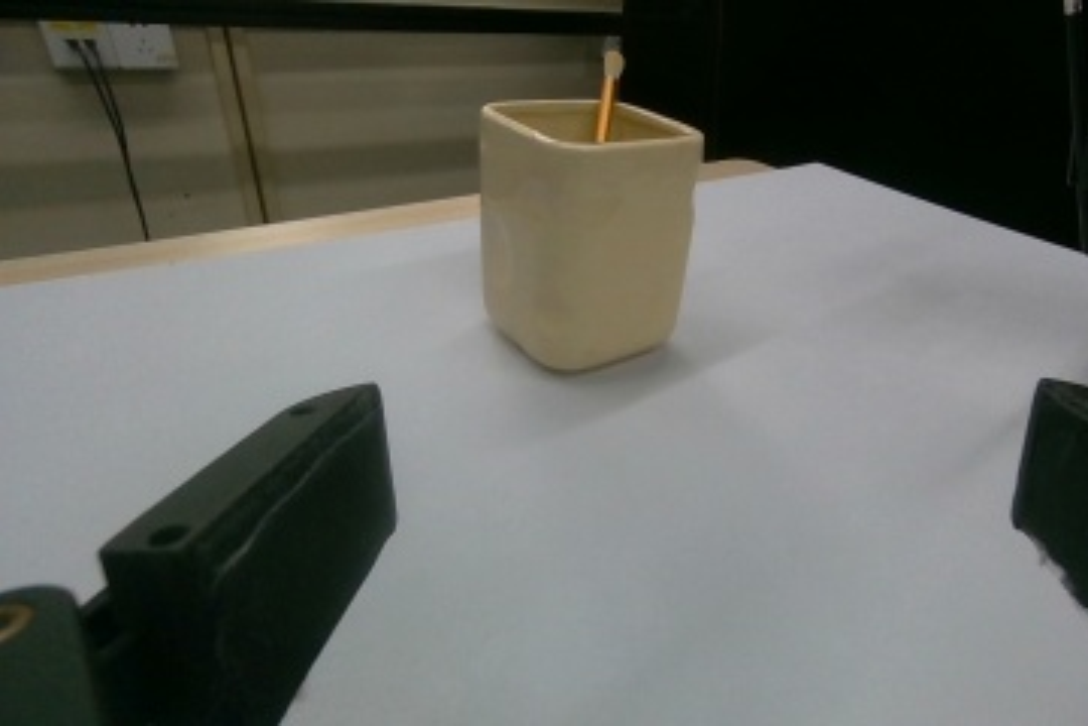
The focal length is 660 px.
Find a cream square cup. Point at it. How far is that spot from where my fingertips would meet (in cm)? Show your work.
Where the fingertips would meet: at (698, 401), depth ≈ 11.2 cm
Cream square cup: at (587, 204), depth ≈ 26.4 cm
Ahead = object depth − fingertip depth = 26.4 − 11.2 = 15.2 cm
Right of the fingertips ≈ -3.0 cm
Down from the fingertips ≈ -7.0 cm
Distance = √(ahead² + right² + down²) = √(15.2² + (-3.0)² + (-7.0)²) = 17.0 cm
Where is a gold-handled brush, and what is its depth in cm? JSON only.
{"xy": [612, 62], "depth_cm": 32.8}
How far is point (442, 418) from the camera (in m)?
0.279
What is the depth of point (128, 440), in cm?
24.8
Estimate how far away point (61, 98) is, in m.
1.058
